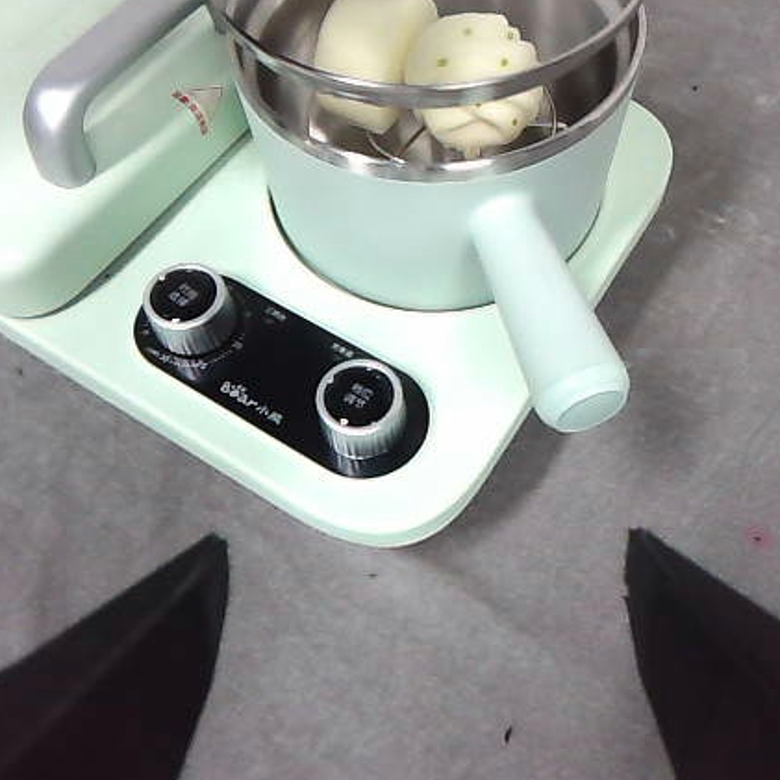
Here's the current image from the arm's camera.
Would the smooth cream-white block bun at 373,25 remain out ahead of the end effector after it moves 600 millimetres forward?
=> No.
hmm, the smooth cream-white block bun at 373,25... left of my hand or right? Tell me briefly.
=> Hmm, left.
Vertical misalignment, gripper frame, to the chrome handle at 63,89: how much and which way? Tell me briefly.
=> Offset is 52 millimetres up.
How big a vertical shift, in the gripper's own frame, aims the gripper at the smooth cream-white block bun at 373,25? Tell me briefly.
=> 76 millimetres up relative to the gripper axis.
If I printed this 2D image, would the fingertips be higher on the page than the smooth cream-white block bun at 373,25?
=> No.
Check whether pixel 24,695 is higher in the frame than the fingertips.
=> No.
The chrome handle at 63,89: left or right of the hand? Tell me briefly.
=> The answer is left.
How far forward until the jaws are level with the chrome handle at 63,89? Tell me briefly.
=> 235 millimetres from the fingertips.
